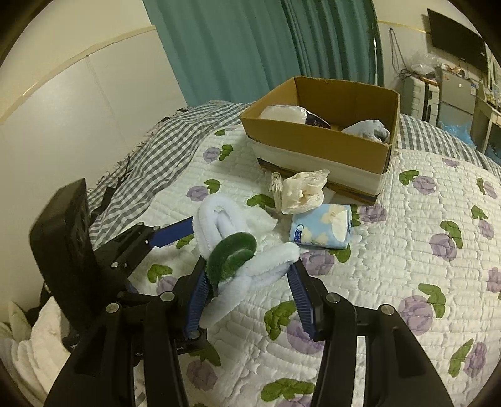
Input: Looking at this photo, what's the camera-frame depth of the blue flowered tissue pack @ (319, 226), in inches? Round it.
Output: 9
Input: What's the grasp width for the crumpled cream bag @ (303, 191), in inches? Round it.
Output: 2
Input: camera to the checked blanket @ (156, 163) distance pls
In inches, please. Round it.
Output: 16
